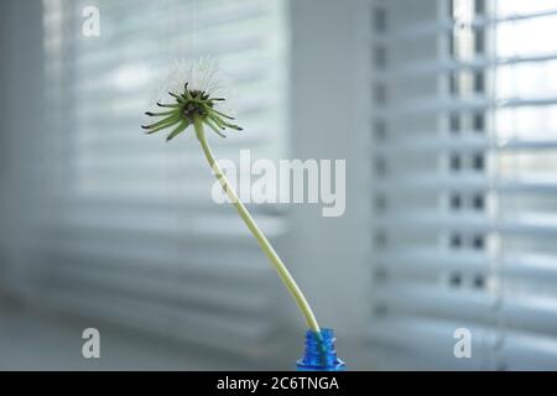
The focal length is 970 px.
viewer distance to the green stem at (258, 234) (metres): 0.39
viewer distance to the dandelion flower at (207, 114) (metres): 0.38
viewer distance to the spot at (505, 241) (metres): 0.52
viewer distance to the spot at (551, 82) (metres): 0.51
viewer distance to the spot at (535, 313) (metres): 0.50
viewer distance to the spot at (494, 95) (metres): 0.52
